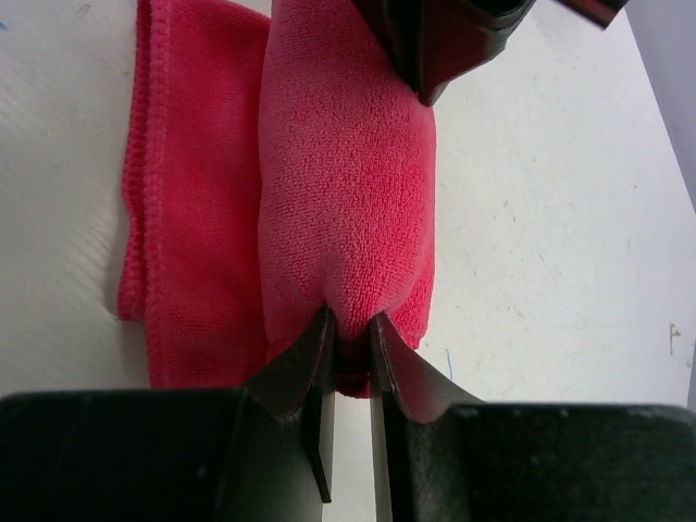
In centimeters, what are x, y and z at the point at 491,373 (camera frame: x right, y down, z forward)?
(9.0, 7.1, 28.8)

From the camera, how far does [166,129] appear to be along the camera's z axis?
15.9cm

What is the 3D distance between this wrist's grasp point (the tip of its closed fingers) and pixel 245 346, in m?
0.047

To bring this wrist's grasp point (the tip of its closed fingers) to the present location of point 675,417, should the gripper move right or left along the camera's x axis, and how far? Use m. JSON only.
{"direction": "right", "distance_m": 0.026}

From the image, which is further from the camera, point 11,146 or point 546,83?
point 546,83

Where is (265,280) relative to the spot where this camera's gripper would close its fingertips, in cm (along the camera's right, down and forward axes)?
(-3.0, -1.4, 0.1)

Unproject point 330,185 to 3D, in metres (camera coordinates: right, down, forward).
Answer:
(-0.009, -0.027, 0.140)

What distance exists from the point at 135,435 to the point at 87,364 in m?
0.134

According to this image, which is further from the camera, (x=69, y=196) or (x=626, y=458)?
(x=69, y=196)

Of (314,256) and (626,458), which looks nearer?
(626,458)

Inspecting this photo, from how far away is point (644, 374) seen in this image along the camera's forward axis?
18.63 inches

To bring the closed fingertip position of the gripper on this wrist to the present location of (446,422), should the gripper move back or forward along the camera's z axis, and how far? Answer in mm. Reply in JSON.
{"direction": "back", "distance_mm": 110}

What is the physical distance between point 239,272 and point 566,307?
30.2 centimetres

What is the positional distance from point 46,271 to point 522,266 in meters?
0.294

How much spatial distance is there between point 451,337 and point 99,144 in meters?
0.207

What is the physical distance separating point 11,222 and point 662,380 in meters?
0.630

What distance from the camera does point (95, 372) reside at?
14.3 centimetres

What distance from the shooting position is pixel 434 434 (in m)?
0.044

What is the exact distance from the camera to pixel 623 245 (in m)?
0.467

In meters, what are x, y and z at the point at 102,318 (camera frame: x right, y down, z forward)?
(-0.088, 0.017, 0.146)

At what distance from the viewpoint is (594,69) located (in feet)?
1.495

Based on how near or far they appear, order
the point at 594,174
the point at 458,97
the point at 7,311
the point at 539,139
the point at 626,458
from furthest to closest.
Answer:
the point at 594,174 > the point at 539,139 > the point at 458,97 > the point at 7,311 > the point at 626,458

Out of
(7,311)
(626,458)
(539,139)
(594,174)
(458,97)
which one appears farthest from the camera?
(594,174)

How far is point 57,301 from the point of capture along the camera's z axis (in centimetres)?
13.8

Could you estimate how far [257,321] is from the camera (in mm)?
171

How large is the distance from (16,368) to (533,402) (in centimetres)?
15.4

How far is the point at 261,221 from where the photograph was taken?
151 millimetres
